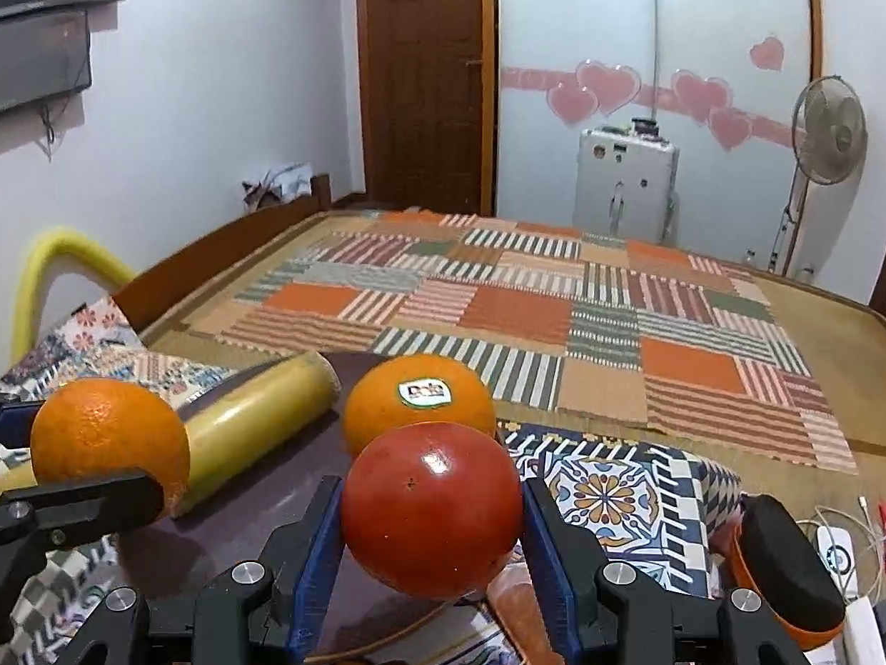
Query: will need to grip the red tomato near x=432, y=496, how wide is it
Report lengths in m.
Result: 0.045 m
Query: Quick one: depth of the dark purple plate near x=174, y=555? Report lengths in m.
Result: 0.165 m
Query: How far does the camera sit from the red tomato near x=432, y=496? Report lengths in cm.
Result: 9.8 cm
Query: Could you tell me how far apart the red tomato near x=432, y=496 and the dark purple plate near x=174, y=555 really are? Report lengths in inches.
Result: 5.7 in
